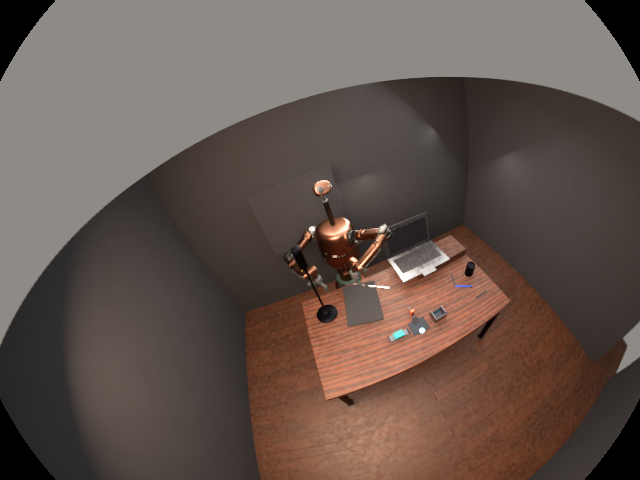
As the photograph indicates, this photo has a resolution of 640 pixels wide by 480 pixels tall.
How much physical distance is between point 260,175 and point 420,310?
2.090 m

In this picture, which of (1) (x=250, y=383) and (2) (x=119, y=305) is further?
(1) (x=250, y=383)

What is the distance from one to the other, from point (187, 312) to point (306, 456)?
1993mm

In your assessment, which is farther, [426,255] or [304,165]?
[304,165]

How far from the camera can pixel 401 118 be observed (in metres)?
2.121

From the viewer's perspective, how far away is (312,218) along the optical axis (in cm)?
244.8

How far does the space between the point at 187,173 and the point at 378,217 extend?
2.427 meters

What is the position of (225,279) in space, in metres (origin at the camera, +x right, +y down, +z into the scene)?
(-1.341, 0.561, 2.821)

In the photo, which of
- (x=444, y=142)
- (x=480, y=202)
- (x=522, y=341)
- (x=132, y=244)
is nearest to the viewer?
(x=132, y=244)

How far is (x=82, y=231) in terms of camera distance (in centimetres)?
83.7

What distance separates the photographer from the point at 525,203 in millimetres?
1823

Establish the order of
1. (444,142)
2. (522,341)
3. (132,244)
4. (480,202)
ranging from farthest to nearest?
(480,202)
(444,142)
(522,341)
(132,244)

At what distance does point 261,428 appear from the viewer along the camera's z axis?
5.779ft

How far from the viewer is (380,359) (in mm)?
1523

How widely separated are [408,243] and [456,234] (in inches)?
71.12

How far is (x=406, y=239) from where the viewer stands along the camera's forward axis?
7.063 ft

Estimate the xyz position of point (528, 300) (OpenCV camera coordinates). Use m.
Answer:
(2.846, 0.826, 1.867)

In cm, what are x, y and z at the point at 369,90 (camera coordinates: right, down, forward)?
(53.0, -160.2, 187.9)

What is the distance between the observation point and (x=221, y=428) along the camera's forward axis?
1.354 m

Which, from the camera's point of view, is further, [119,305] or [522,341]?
[522,341]

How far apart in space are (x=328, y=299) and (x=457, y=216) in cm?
274.6

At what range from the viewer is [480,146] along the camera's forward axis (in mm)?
2256

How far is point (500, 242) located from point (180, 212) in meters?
4.455
